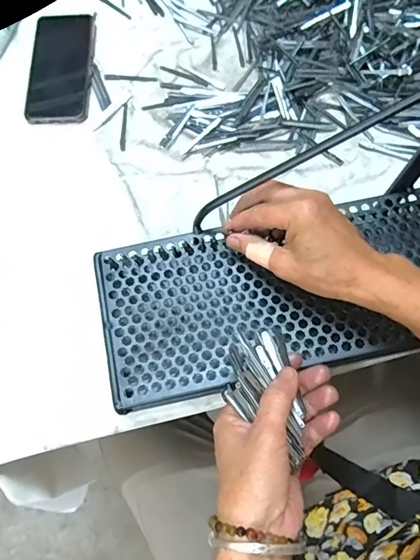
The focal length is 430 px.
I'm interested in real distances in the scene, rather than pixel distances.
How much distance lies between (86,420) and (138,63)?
17.46 inches

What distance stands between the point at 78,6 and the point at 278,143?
13.66 inches

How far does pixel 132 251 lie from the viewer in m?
0.401

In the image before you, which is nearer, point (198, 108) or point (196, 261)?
point (196, 261)

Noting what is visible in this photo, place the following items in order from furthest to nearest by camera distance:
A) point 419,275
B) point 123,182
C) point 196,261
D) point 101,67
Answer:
point 101,67 → point 123,182 → point 196,261 → point 419,275

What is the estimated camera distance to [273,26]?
0.569 m

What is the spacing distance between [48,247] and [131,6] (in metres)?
0.369

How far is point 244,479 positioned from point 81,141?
42.5 cm

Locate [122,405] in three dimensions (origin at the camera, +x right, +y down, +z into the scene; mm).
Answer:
(-73, 105, 360)

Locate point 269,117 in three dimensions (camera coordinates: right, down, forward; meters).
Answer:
(0.072, -0.198, 0.524)

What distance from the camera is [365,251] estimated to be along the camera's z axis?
1.071 ft

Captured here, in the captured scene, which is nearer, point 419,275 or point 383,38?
point 419,275

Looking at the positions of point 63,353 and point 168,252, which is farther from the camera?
point 63,353

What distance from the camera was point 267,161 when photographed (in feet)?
1.668

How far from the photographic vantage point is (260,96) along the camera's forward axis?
0.532 m

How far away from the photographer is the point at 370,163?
0.504m

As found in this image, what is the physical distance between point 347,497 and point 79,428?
0.258m

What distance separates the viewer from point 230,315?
381mm

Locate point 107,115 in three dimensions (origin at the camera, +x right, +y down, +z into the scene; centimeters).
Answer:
(-12.8, -20.5, 53.7)

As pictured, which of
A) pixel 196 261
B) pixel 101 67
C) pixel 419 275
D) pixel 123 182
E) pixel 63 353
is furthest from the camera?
pixel 101 67

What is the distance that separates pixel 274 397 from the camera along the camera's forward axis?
304 millimetres

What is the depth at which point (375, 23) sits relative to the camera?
1.797 ft

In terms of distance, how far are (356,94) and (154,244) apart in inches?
12.83
